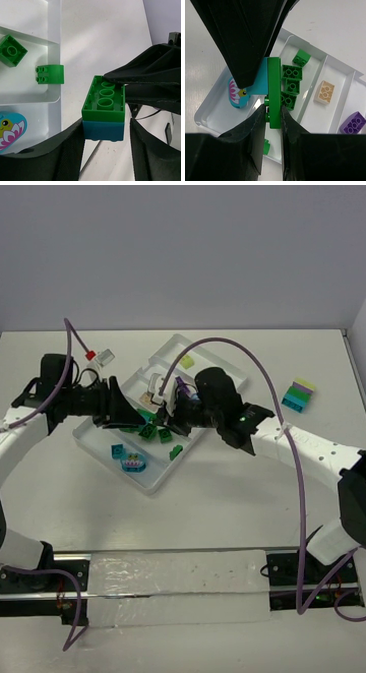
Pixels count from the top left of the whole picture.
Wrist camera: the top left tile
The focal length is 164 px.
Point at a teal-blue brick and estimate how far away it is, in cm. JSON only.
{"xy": [103, 130], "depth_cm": 12.7}
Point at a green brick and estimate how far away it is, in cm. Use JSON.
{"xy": [104, 102], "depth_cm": 13.0}
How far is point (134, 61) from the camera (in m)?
0.174
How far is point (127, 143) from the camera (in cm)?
59.9
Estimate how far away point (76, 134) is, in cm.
11.4
